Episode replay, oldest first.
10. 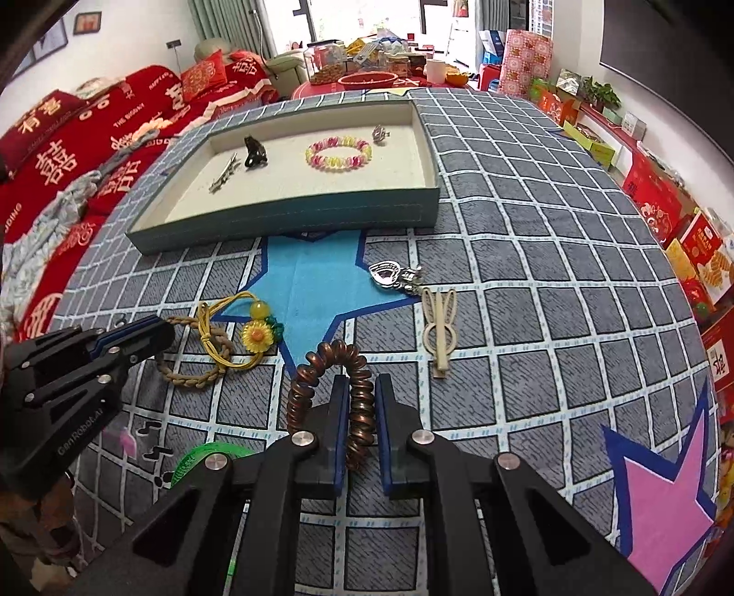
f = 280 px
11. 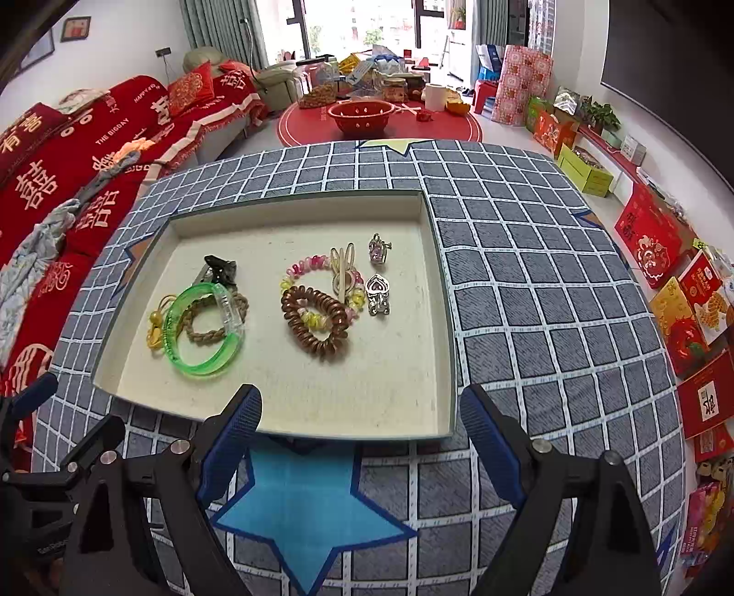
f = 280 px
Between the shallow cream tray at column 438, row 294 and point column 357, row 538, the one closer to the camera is point column 357, row 538.
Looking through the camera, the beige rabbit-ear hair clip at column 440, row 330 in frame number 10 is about 5.8in away.
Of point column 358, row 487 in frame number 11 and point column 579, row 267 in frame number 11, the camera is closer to point column 358, row 487 in frame number 11.
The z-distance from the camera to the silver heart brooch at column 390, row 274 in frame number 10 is 6.7in.
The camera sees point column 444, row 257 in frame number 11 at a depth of 9.5in.
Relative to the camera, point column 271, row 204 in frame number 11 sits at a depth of 10.2in.
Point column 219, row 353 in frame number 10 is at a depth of 6.2in.
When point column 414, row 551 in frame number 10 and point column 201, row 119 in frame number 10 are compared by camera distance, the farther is point column 201, row 119 in frame number 10.
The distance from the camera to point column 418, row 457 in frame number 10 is 2.7in.
